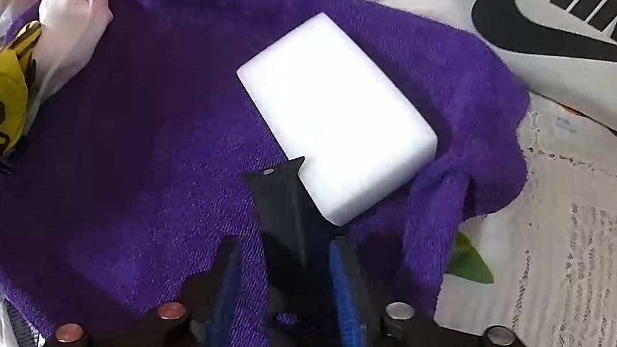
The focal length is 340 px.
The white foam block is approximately five centimetres in width.
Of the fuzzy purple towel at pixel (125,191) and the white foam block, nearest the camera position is the white foam block.
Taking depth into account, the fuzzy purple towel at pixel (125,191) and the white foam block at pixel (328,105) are eleven centimetres apart.
